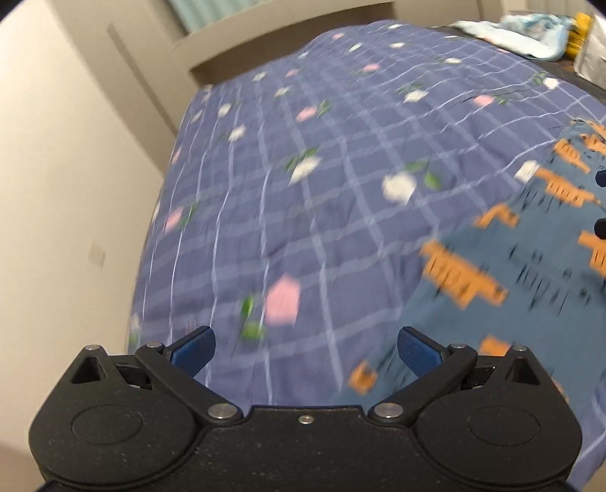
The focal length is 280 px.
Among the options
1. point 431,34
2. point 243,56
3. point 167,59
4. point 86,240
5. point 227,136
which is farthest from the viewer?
point 243,56

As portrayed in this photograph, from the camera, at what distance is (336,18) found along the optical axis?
1.28 meters

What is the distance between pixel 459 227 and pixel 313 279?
164mm

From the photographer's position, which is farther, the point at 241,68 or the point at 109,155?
the point at 241,68

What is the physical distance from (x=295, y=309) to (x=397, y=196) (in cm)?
17.7

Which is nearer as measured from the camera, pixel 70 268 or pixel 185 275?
pixel 185 275

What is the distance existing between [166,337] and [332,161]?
0.33 metres

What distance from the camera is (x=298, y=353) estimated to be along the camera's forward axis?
0.813ft

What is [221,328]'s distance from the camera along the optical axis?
293 mm

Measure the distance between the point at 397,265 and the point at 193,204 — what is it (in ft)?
1.17

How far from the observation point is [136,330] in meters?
0.34

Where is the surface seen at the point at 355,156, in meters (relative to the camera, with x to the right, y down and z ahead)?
(0.070, -0.151, 0.391)

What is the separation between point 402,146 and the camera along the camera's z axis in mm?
377

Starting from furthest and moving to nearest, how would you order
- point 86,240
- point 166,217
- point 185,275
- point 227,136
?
1. point 86,240
2. point 227,136
3. point 166,217
4. point 185,275

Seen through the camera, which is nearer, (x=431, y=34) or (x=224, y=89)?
(x=431, y=34)

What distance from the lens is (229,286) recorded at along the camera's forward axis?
322 millimetres

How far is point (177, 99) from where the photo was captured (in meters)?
1.42

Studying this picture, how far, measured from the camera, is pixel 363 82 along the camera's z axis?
568 mm

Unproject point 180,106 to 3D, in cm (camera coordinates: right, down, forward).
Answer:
(-79.3, -96.9, 146.4)

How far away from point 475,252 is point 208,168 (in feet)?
1.60

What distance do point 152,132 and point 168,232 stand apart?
1.58 metres

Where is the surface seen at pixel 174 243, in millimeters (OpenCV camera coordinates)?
(-204, -26, 402)

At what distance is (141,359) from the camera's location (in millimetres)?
78
